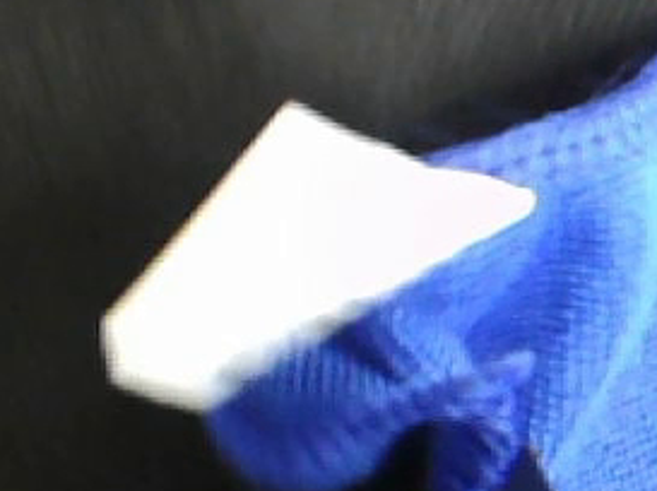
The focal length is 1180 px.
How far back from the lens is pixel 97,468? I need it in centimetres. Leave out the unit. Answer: 13.0
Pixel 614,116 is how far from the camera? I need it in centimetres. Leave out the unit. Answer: 14.2
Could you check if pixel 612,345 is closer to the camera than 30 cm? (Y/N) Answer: Y.
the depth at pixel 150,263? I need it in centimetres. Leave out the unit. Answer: 13.1
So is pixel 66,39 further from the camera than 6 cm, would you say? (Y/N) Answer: Y.
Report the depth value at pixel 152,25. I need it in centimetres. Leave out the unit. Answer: 12.9
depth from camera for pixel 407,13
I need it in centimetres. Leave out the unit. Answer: 13.6
